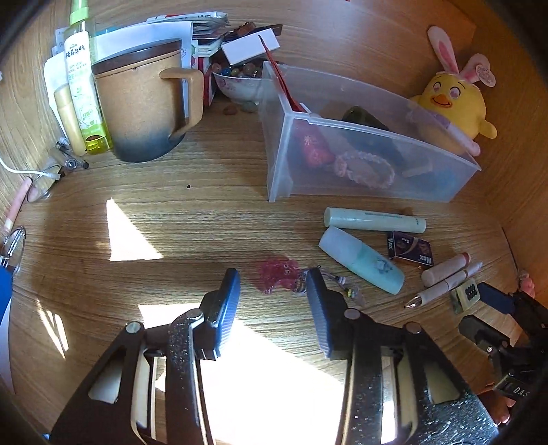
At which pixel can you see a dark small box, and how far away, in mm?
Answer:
[409, 248], 152 mm
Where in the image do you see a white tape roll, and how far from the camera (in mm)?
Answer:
I can't spot any white tape roll.
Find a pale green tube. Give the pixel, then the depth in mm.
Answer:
[375, 221], 156 mm
